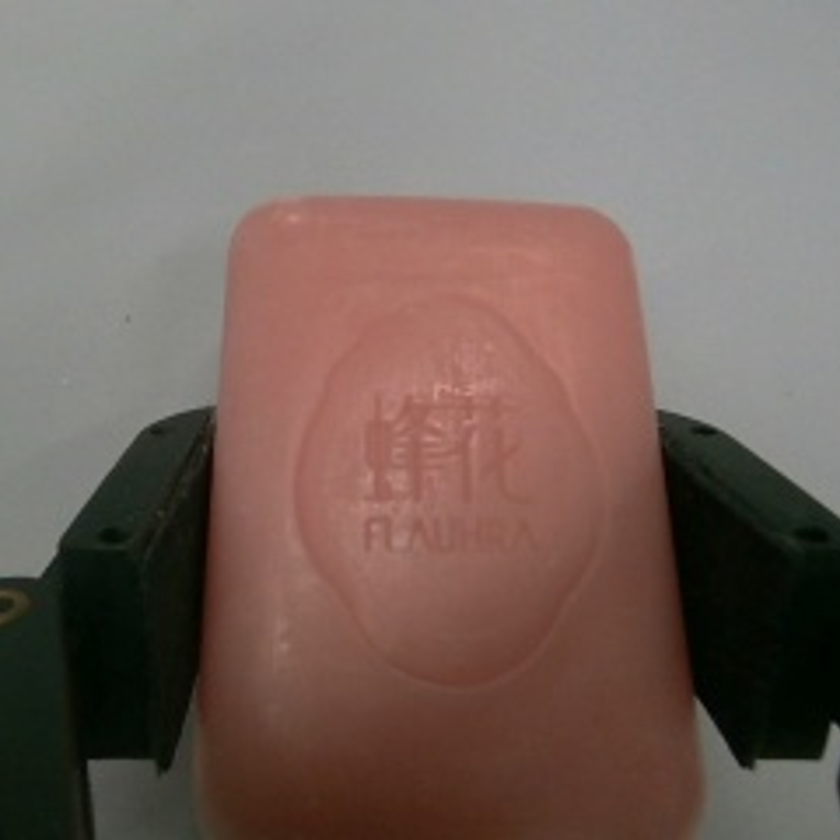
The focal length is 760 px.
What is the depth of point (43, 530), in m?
0.11
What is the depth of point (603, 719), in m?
0.07
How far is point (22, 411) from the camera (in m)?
0.11
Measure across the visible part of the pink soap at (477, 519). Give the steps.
Actual size: about 4.7 cm
Edges: (215, 519), (666, 519)
Apparent size = 666 - 215 = 451 px
